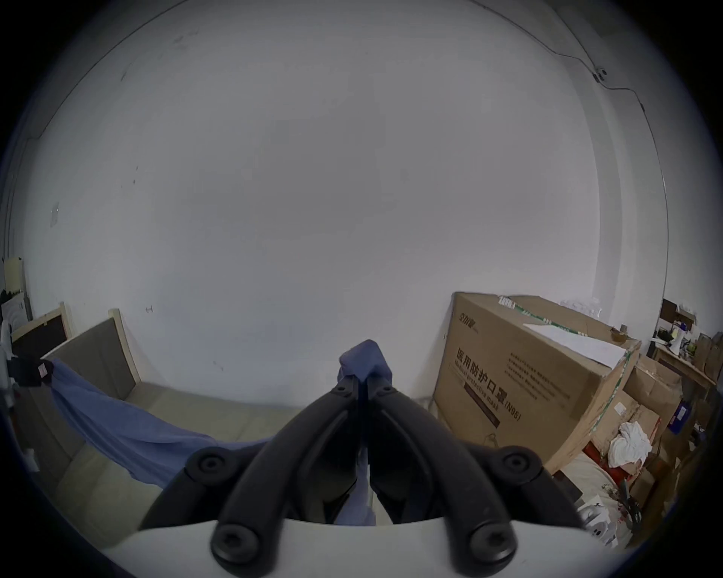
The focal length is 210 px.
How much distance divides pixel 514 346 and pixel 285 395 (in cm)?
83.3

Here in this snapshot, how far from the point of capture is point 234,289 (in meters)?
0.653

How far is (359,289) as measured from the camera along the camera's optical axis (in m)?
0.717

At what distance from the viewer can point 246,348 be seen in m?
0.706

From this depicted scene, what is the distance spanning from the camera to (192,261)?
0.604 metres

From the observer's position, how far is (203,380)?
2.330ft

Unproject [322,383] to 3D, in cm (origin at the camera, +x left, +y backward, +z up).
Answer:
(15.3, -78.2, -37.1)

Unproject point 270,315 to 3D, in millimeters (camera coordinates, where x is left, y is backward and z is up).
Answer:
(315, -692, -90)

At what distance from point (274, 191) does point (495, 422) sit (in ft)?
3.204

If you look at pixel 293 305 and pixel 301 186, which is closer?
pixel 301 186

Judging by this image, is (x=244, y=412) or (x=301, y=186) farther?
(x=244, y=412)

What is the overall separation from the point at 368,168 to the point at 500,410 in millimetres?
843

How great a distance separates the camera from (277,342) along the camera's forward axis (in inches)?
28.28

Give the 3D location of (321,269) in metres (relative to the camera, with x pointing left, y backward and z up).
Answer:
(0.128, -0.682, 0.065)

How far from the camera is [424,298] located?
760mm

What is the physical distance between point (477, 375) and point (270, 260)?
0.772m

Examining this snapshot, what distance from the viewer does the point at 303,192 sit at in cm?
61.5

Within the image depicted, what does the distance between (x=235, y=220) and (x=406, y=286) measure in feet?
2.054

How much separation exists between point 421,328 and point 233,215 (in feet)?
2.573

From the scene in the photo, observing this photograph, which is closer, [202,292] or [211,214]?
[211,214]

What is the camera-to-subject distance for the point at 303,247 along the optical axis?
658 millimetres
